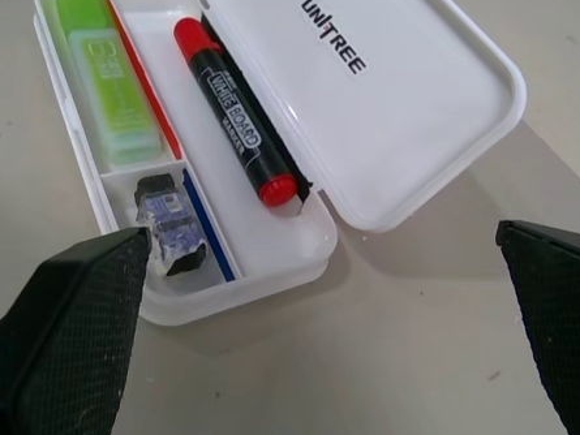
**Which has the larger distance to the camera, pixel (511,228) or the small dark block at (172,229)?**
the small dark block at (172,229)

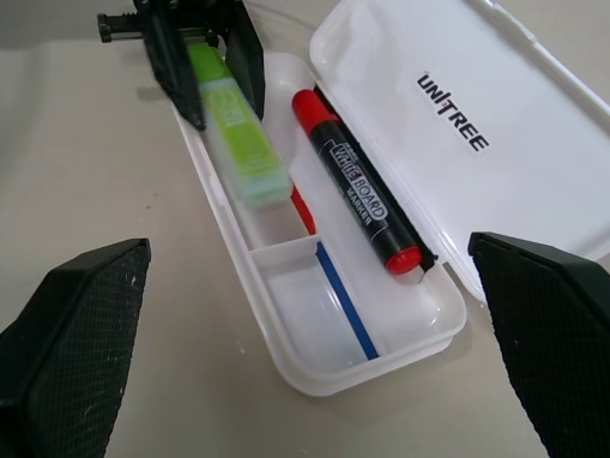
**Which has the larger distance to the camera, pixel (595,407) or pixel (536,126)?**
pixel (536,126)

